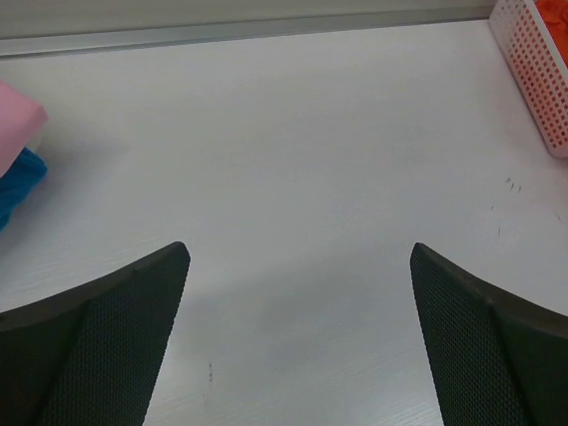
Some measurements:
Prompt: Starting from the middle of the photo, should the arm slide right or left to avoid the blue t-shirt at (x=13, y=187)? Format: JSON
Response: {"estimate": "right"}

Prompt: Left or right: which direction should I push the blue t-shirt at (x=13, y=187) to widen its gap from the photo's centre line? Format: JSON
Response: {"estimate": "left"}

